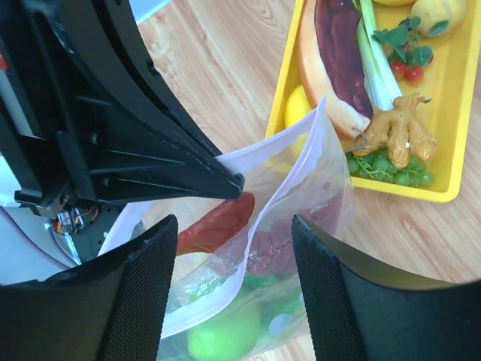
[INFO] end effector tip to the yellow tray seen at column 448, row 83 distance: 42.7 centimeters
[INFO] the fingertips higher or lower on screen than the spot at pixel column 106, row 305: higher
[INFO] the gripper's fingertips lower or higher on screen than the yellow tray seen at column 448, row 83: lower
